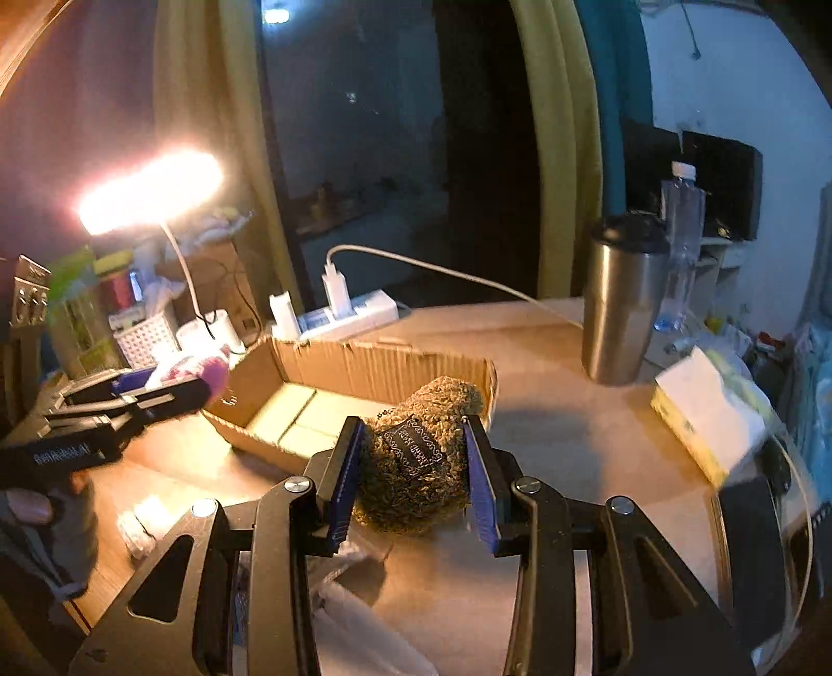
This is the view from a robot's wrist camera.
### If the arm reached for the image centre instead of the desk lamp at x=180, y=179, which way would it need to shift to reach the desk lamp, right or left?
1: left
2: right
1

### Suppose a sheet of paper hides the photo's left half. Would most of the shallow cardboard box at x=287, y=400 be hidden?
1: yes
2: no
1

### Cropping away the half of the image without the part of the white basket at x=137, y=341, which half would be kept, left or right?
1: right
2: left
2

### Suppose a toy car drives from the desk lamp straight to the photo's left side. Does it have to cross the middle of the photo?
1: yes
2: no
2

